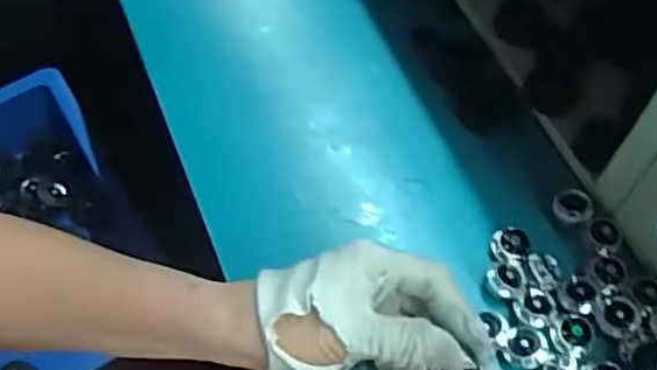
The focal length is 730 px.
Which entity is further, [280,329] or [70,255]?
[70,255]

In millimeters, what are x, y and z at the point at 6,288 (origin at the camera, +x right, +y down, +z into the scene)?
(-183, 59, 415)

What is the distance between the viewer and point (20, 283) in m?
0.41

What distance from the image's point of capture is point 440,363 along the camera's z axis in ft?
1.20

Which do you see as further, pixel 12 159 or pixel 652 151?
pixel 12 159

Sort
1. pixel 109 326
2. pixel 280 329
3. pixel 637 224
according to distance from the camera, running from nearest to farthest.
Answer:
pixel 280 329
pixel 109 326
pixel 637 224

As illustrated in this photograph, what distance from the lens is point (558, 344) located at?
43.2 centimetres

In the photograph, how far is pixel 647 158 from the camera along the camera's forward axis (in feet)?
1.39

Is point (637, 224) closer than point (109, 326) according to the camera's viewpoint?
No

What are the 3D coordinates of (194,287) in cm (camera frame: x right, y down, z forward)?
(-7.2, 5.5, 39.0)

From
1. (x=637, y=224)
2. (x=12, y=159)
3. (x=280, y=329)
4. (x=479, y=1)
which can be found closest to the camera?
(x=280, y=329)

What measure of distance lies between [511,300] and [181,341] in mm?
199

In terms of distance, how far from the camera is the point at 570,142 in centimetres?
49.9

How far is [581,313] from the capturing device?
1.442ft

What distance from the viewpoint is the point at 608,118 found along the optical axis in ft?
1.63

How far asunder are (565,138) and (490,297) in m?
0.13

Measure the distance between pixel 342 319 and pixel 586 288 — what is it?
0.567ft

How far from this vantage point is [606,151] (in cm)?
48.1

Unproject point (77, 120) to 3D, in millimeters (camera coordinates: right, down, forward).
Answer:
(-255, -65, 744)

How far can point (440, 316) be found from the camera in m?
0.39

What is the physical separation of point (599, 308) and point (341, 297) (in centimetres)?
17.6

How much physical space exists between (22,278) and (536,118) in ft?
1.14
